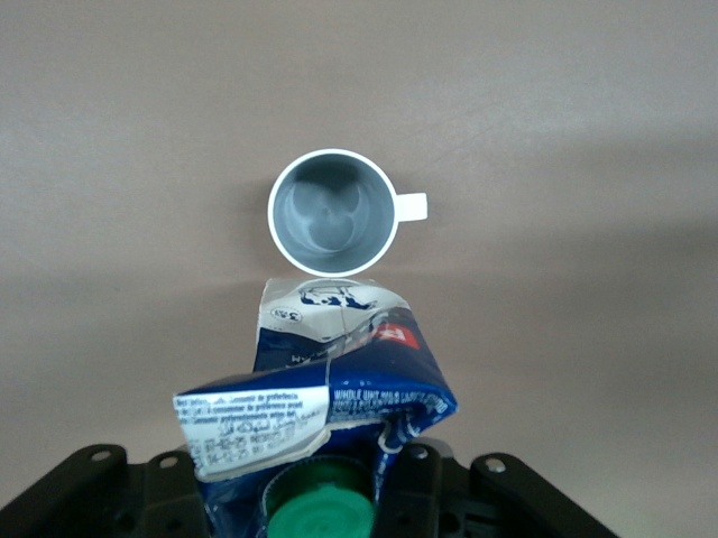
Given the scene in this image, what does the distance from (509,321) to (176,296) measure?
11.68 inches

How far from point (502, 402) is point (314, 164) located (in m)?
0.29

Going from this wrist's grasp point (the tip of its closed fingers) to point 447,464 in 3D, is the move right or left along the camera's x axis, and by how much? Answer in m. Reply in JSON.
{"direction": "right", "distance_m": 0.034}

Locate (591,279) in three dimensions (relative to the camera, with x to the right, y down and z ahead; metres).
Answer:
(0.215, 0.005, 0.406)

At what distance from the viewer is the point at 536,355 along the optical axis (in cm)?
41.4

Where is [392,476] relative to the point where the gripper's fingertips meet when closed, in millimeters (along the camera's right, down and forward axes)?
(18, -13, -59)

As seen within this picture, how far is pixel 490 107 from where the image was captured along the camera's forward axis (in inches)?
14.39

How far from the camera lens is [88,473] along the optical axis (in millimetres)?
101

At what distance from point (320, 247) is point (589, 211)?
0.807ft

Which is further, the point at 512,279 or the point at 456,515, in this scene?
the point at 512,279

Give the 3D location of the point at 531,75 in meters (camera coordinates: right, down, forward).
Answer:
(0.142, -0.168, 0.365)

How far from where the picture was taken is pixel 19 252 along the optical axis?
0.34 metres

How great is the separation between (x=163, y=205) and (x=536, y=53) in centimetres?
33.4

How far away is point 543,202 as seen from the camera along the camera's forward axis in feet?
1.27

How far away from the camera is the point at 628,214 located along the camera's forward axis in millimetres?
398

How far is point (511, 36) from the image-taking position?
35.7 centimetres

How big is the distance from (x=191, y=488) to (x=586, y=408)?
1.398ft

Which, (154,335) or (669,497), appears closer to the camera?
(154,335)

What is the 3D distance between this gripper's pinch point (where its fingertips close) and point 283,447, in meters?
0.06

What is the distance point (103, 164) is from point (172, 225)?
0.225ft

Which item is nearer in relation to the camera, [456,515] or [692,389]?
[456,515]

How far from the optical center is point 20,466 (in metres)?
0.38

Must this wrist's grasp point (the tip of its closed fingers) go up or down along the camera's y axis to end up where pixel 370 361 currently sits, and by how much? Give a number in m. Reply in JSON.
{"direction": "up", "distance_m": 0.038}

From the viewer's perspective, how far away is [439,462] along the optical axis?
11.5 cm

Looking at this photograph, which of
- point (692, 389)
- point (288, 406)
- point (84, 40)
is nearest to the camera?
point (288, 406)

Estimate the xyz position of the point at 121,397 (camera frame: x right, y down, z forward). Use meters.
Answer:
(-0.209, 0.107, 0.374)

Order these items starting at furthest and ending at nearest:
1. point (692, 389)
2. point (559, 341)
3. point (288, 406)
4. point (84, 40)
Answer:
point (692, 389), point (559, 341), point (84, 40), point (288, 406)
